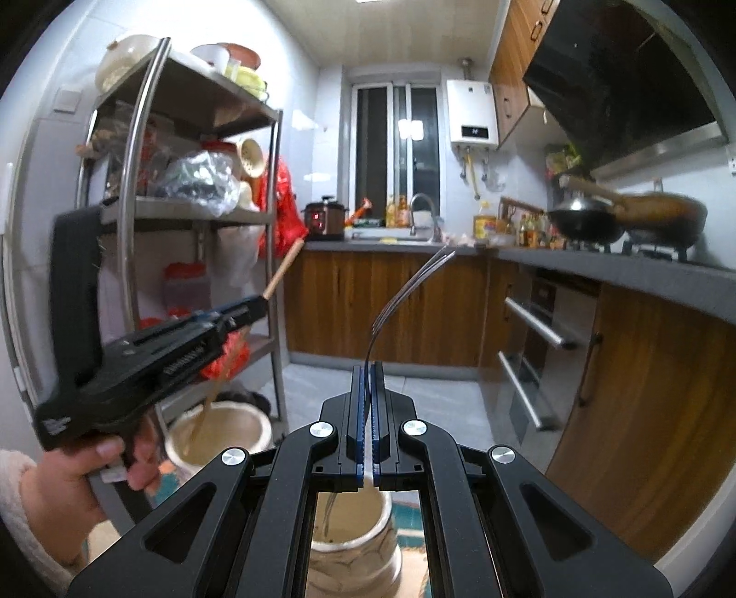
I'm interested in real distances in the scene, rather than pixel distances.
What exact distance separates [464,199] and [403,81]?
1230 millimetres

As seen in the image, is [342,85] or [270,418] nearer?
[270,418]

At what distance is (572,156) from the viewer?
1047mm

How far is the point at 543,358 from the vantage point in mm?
651

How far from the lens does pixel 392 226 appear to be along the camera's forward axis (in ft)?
6.757

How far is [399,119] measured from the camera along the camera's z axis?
197.2 centimetres

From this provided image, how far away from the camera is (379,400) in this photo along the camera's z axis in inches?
3.80

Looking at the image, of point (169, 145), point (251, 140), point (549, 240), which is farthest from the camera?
point (549, 240)

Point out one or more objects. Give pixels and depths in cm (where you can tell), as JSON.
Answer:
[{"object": "fork", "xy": [405, 290]}, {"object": "larger ceramic jar", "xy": [219, 430], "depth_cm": 19.3}, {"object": "smaller jar", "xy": [352, 529]}]

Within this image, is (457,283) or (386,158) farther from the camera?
(386,158)

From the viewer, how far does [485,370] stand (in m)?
1.389

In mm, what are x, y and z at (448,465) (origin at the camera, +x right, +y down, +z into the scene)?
(20, 42, 63)

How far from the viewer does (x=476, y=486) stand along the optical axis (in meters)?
0.064

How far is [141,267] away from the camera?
0.700m

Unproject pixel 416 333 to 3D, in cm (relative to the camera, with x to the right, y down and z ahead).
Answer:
(26.8, 16.6, 158.7)

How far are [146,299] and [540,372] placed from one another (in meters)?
1.225

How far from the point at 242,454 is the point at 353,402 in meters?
0.043

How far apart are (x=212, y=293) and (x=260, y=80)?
2.731 feet
